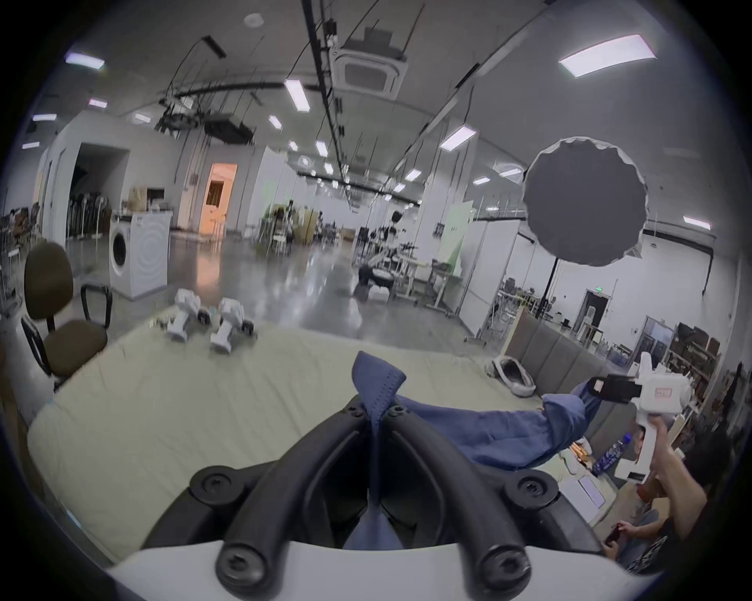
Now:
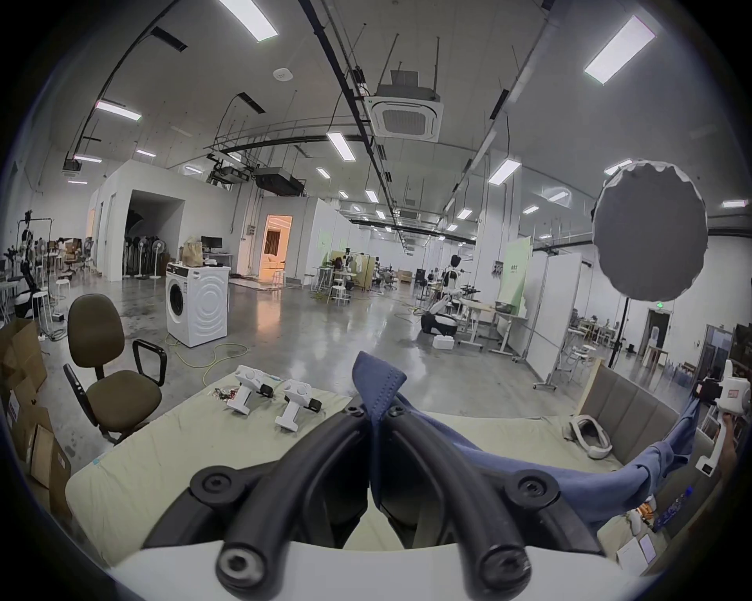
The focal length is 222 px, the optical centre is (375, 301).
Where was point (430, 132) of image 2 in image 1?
[389, 90]
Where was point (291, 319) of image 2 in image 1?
[231, 269]
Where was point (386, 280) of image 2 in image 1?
[328, 235]
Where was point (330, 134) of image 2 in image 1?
[288, 82]
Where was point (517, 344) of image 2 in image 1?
[451, 301]
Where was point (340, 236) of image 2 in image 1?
[285, 188]
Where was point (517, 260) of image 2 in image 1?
[457, 223]
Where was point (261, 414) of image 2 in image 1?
[198, 338]
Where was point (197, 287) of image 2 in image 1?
[140, 233]
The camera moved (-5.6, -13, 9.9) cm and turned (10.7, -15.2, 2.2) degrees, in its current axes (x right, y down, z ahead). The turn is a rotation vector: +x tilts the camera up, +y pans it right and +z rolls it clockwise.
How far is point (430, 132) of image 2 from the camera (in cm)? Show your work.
In image 1: (389, 90)
Lens distortion: too large to triangulate
Depth ≈ 265.5 cm
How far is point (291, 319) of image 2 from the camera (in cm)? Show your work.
In image 1: (231, 269)
Lens distortion: too large to triangulate
Depth ≈ 368.8 cm
